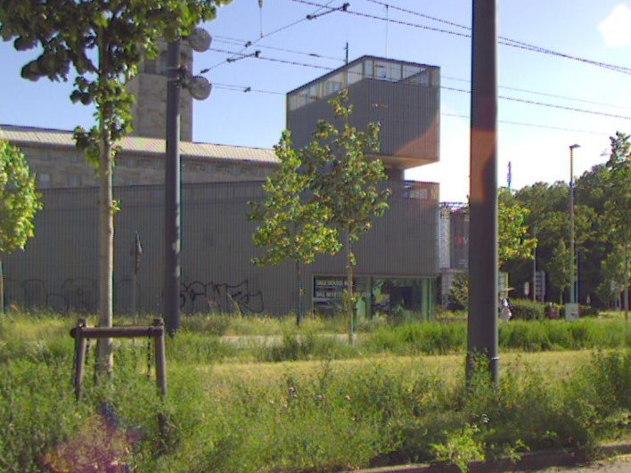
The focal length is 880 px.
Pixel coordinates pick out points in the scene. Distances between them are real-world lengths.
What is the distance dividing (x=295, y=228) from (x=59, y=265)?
1035 cm

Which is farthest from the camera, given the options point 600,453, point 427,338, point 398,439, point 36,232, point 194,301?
point 194,301

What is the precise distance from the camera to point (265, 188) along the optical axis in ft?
121

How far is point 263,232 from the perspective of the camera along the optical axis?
117ft

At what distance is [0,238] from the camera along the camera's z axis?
36895mm

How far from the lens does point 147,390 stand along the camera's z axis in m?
6.67

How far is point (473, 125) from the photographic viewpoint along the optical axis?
10.5 m

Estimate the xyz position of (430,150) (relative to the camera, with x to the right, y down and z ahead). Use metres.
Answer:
(6.09, -4.41, 47.12)

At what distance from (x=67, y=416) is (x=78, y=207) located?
33.8 meters

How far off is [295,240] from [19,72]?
102 feet

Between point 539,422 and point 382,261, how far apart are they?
37.7 metres

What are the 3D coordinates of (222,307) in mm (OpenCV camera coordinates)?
(-4394, 3255, 41164)

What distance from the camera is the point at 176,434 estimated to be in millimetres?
6771

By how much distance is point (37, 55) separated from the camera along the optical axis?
667 centimetres

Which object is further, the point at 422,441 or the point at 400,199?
the point at 400,199

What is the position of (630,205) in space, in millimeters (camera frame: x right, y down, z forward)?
(9455, -880, 26473)

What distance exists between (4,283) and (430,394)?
101 ft

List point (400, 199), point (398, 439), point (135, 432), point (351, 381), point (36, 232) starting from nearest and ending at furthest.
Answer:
point (135, 432)
point (398, 439)
point (351, 381)
point (36, 232)
point (400, 199)

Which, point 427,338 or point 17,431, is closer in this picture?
point 17,431

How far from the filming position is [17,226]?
3068cm

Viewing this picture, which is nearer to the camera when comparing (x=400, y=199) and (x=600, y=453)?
(x=600, y=453)

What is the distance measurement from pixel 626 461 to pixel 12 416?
4.97 meters

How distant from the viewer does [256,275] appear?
42.2m
